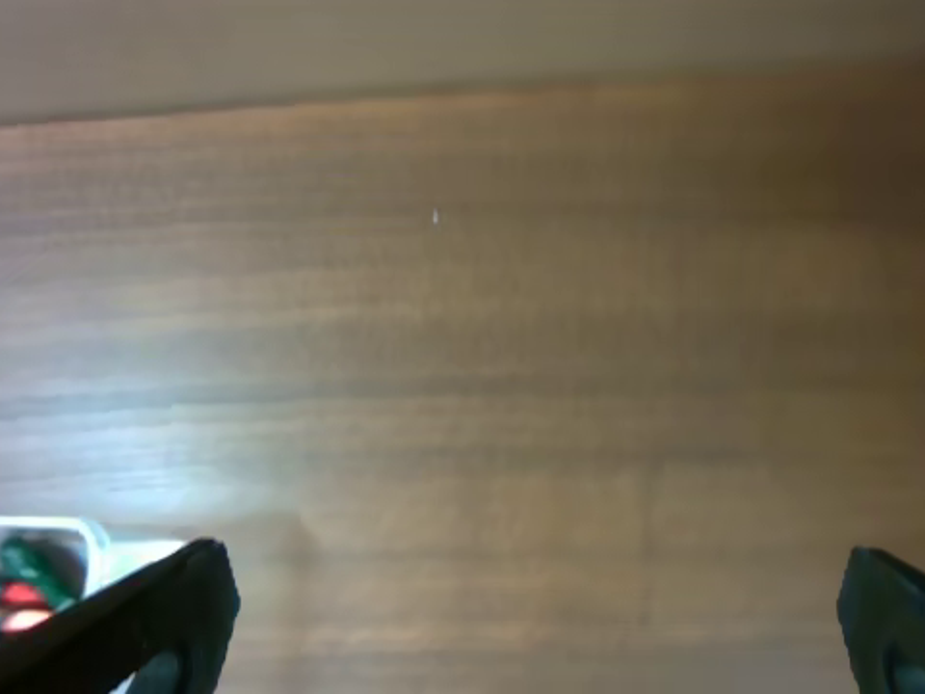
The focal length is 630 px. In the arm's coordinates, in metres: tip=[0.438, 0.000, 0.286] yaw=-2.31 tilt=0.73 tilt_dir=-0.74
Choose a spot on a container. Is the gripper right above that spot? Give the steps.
Container: at (41, 534)
Spot straight below the gripper: (536, 549)
Gap right in the image ≈ -0.311 m
Gap up in the image ≈ 0.004 m
Image right, in the arm's axes = (cos(yaw), sin(yaw)) = (cos(-2.31), sin(-2.31)) = (-0.674, -0.739)
Image up, in the arm's axes = (-sin(yaw), cos(yaw)) = (0.739, -0.674)
Move = gap right × image right + gap up × image up = -0.311 × (-0.674, -0.739) + 0.004 × (0.739, -0.674) = (0.213, 0.227) m
Goal = tip + move = (0.438, 0.000) + (0.213, 0.227) = (0.651, 0.227) m
Distance to move = √(0.213² + 0.227²) = 0.311 m
Lined up (within 0.02 m)? 0.311 ≥ 0.02, so no
